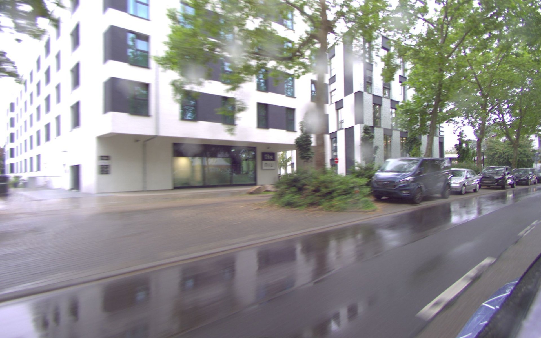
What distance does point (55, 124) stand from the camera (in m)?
28.6

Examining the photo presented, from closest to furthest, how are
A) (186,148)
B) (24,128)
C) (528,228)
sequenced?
(528,228) < (186,148) < (24,128)

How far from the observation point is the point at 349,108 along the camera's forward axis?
33.8m

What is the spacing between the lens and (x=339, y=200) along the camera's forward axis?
32.5 ft

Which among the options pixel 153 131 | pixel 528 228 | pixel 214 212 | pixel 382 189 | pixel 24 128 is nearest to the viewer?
pixel 528 228

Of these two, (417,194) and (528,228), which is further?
(417,194)

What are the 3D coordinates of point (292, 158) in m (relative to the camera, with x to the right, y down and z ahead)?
(4.66, -1.33, 49.97)

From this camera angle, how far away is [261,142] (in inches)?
1064

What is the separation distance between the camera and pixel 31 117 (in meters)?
39.8

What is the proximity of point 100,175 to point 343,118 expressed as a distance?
2951cm

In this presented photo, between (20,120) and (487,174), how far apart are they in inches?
2649

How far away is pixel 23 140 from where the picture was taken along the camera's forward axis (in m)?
46.4

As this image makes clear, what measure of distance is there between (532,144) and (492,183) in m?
50.2

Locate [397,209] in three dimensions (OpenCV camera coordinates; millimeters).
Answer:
(4636, 1486, 9963)

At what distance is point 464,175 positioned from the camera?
16.3m

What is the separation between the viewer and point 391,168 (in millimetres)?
12637

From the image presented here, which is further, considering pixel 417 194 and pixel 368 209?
pixel 417 194

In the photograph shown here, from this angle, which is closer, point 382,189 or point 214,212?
point 214,212

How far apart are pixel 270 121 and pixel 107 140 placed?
40.6ft

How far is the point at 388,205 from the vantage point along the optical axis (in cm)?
1090

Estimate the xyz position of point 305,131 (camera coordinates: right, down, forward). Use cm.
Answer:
(315, -266, 2287)

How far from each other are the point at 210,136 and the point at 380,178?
12.6 meters

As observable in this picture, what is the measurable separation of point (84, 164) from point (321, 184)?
18.6m
